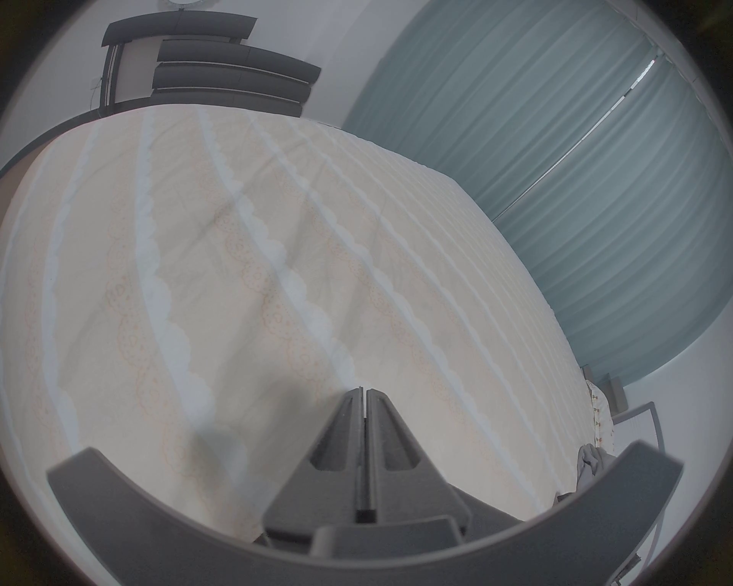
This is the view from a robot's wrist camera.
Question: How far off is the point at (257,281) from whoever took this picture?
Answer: Close to 11.3cm.

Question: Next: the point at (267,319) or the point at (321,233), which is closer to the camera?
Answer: The point at (267,319), it seems.

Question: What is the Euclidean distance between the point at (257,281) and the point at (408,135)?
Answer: Estimated: 177.4cm.

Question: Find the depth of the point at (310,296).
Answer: About 12.9cm.

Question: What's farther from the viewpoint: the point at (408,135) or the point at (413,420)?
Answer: The point at (408,135) sits farther back.

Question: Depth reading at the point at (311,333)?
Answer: 11.7cm or so.

